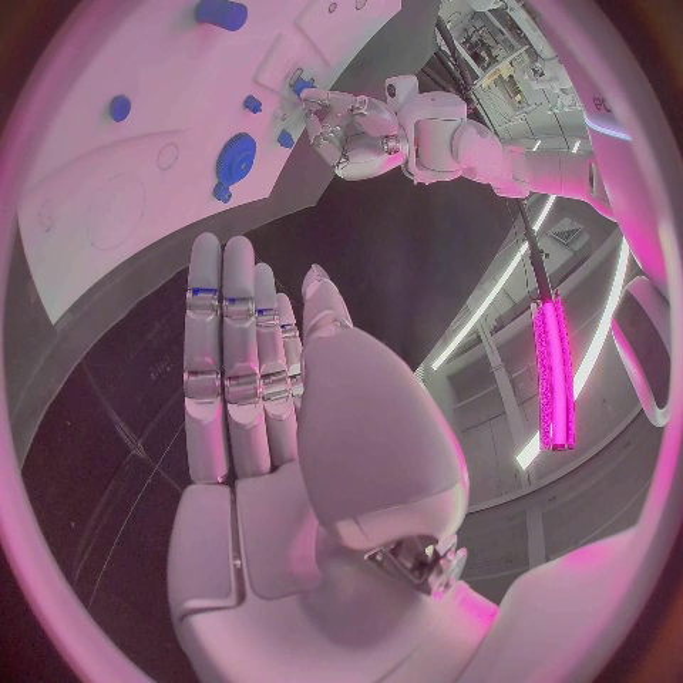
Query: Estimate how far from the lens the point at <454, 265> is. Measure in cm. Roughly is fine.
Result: About 114 centimeters
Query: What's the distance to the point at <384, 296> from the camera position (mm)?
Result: About 1247 millimeters
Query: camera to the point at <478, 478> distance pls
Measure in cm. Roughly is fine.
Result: About 208 centimeters
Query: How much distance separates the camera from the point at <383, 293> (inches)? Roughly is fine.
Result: About 49 inches
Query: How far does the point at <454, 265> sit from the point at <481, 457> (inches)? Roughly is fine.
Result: About 98 inches
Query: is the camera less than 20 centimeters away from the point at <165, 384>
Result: No
